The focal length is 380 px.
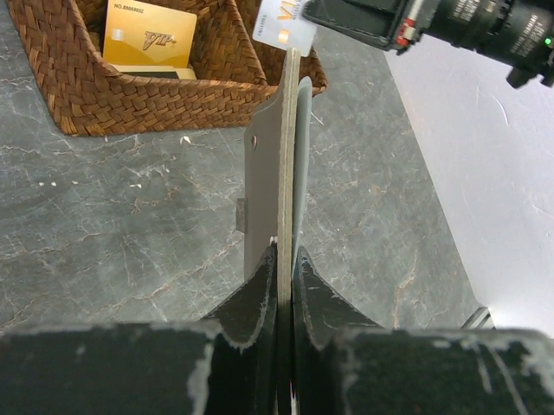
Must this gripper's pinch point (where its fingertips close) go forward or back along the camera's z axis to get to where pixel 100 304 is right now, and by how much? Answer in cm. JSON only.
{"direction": "forward", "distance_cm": 10.4}

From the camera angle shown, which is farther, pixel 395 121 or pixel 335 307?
pixel 395 121

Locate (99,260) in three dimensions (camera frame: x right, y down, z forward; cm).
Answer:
(-12.2, 3.7, 26.2)

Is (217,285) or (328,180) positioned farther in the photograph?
(328,180)

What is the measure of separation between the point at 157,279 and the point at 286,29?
243mm

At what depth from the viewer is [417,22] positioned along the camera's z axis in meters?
0.288

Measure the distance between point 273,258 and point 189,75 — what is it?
0.959 ft

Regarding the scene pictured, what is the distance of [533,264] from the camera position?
68.9 centimetres

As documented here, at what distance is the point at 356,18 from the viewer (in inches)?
12.38

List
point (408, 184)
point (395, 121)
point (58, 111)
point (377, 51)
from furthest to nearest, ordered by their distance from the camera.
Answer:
point (377, 51), point (395, 121), point (408, 184), point (58, 111)

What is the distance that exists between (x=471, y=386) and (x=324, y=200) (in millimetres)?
446

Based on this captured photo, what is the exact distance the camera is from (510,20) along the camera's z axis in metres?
0.285

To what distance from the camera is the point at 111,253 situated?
26.9 cm

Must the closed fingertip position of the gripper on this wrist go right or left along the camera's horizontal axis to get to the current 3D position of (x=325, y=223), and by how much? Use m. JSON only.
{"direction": "right", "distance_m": 0.055}

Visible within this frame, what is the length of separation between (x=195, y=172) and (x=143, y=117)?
7.2 centimetres

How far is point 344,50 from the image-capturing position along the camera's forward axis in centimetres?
67.1

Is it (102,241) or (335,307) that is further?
(102,241)

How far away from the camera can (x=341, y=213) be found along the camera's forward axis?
1.606ft

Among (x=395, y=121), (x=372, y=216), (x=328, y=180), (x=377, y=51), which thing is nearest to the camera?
(x=328, y=180)

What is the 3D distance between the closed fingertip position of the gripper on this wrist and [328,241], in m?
0.308

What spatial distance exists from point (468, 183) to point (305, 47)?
0.560 meters

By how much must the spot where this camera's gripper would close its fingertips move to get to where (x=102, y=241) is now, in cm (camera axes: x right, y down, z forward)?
(-12.7, 0.5, 11.9)

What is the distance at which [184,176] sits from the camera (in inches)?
13.19

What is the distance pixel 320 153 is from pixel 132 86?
0.302 meters

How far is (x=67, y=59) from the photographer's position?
0.239m

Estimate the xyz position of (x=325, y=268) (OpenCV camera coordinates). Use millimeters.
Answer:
(57, 70, 431)

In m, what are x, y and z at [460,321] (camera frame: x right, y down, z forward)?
(0.326, 0.202, 0.648)
